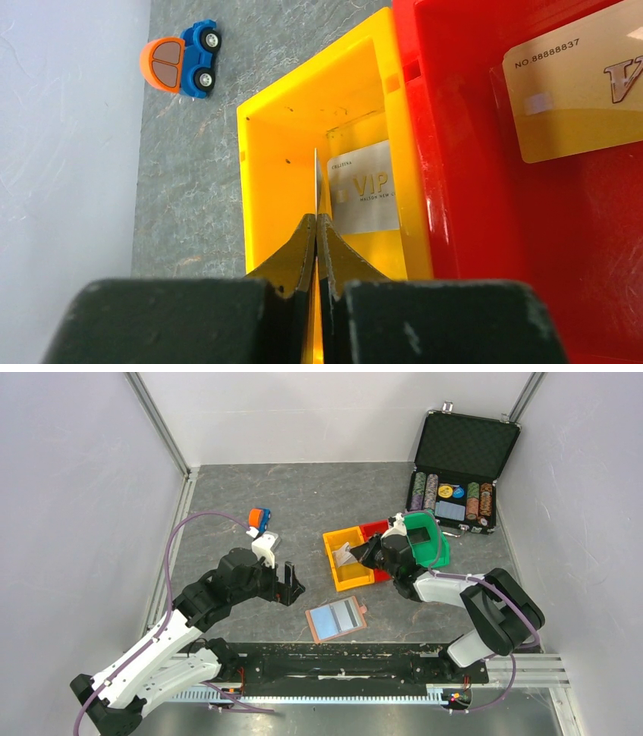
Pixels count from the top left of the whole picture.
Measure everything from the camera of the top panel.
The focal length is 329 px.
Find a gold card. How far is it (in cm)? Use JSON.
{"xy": [576, 95], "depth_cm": 14.0}
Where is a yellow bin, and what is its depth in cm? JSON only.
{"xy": [265, 167], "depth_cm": 21.1}
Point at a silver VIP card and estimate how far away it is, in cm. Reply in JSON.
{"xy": [365, 190], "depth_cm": 21.5}
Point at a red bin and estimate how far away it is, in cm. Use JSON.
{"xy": [485, 250], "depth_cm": 12.7}
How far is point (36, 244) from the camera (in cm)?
57.5
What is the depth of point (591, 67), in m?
0.138
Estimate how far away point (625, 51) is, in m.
0.130
